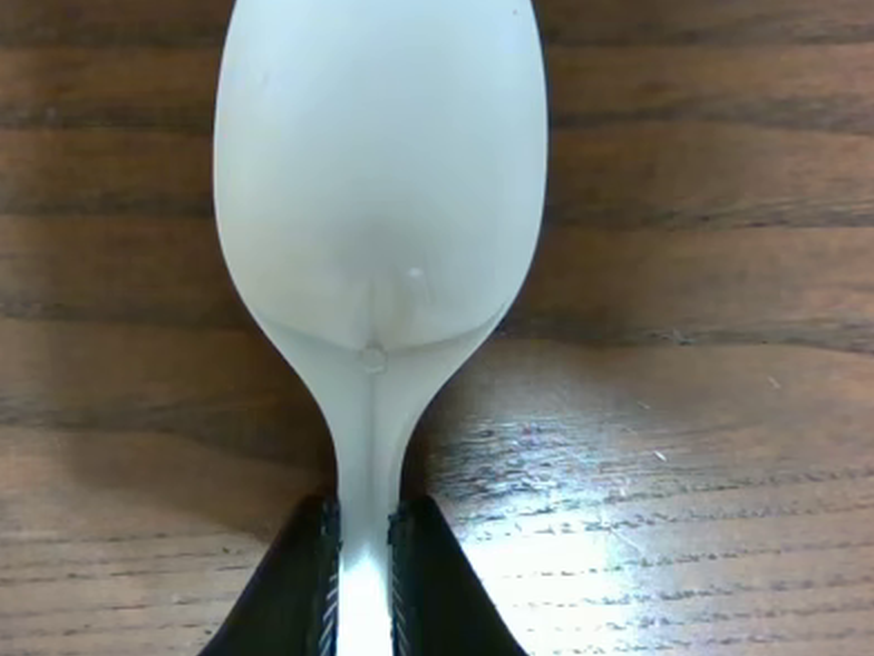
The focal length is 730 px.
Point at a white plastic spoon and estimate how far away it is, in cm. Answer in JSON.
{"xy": [380, 134], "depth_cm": 8.0}
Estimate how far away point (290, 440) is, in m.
0.09
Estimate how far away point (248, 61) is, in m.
0.08
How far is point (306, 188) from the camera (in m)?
0.08
